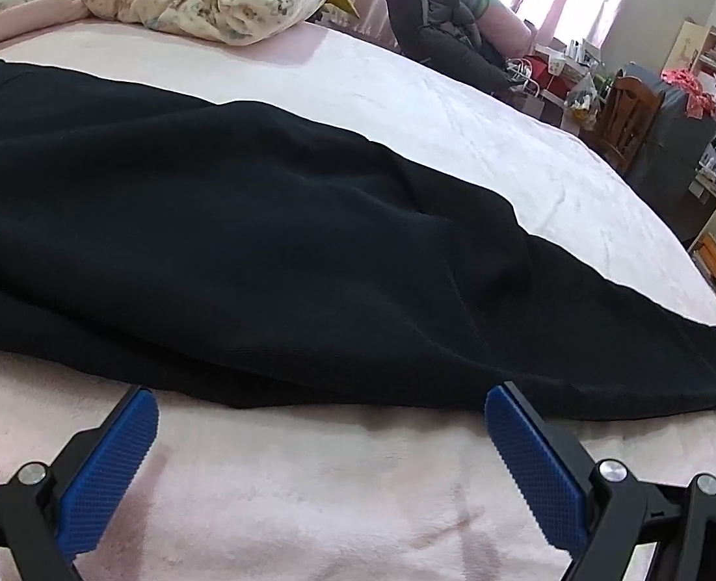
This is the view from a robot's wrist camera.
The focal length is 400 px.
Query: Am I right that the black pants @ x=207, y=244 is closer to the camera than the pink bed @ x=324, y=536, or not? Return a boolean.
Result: false
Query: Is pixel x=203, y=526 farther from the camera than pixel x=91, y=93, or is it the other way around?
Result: pixel x=91, y=93
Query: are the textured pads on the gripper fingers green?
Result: no, the pads on the gripper fingers are blue.
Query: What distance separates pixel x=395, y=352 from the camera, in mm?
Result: 166 mm
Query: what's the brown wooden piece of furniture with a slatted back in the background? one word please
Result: chair
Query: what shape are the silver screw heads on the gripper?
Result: they're round.
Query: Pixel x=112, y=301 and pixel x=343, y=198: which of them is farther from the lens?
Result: pixel x=343, y=198
